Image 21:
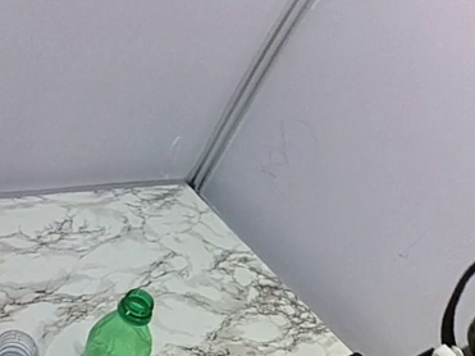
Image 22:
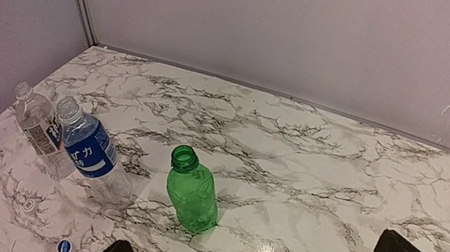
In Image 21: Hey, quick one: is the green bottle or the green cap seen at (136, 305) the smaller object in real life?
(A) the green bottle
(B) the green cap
(B)
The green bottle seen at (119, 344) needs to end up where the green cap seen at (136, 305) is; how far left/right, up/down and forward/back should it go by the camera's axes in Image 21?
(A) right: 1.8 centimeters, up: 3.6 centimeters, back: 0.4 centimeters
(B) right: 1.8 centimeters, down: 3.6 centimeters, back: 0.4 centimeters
(A)
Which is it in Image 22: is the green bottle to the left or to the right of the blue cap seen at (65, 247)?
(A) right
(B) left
(A)
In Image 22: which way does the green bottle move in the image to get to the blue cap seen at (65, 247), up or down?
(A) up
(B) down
(B)
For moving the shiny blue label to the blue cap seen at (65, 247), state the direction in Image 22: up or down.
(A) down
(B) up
(A)
